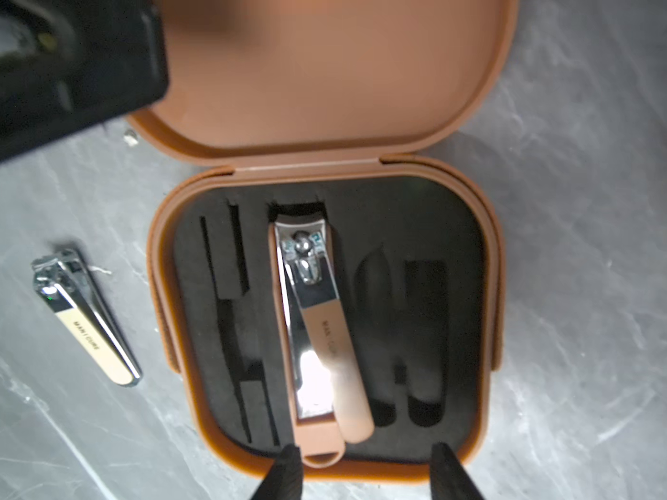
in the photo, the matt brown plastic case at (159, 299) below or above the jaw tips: above
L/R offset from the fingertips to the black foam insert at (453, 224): right 32 mm
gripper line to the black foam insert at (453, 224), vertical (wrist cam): up 58 mm
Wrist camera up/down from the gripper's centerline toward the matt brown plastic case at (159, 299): up
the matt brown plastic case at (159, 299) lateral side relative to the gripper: left
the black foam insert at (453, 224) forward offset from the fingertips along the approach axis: 35 mm
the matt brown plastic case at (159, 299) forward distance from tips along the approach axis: 38 mm
